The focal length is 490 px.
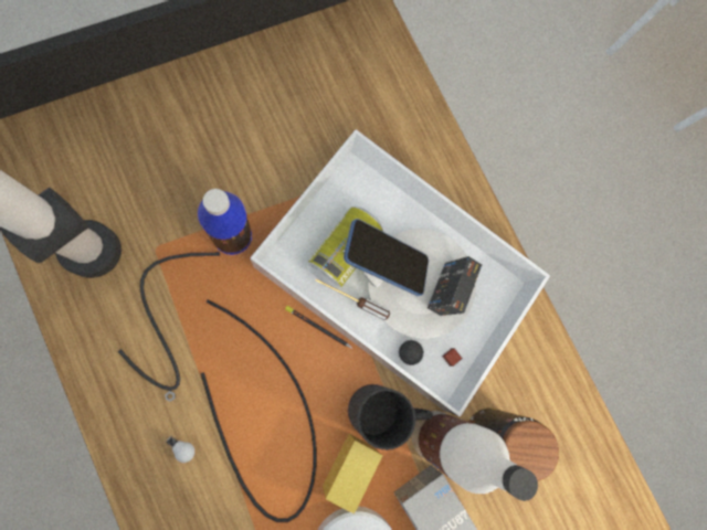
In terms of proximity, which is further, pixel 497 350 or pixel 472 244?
pixel 472 244

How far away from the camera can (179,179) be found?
2.618 feet

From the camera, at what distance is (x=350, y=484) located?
682 millimetres

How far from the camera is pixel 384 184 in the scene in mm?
838

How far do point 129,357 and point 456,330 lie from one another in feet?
1.677

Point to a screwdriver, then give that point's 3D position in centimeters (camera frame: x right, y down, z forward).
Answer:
[366, 305], at (2.0, 6.2, 75.9)

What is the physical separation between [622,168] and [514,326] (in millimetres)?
1342

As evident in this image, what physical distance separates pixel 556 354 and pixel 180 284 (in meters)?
0.624

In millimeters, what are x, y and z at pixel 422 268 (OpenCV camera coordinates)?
(106, 6, 755)

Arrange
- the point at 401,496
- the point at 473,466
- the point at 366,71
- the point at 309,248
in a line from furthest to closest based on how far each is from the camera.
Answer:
1. the point at 366,71
2. the point at 309,248
3. the point at 401,496
4. the point at 473,466

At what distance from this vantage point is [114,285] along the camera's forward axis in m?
0.756

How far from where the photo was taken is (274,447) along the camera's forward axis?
74.3cm

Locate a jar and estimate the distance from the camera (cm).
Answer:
(523, 440), 64.7 cm

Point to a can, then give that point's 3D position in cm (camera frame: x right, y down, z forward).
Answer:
(334, 246), at (-2.9, -2.7, 74.2)

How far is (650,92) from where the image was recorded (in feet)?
6.093

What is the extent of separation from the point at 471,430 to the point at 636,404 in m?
1.328

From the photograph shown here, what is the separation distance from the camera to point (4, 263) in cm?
145.7

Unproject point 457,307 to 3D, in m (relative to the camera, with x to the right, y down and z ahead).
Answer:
(0.154, 0.063, 0.726)

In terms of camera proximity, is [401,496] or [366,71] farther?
[366,71]

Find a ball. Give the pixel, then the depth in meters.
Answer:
(411, 352), 0.753 meters

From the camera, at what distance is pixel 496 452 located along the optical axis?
1.817ft
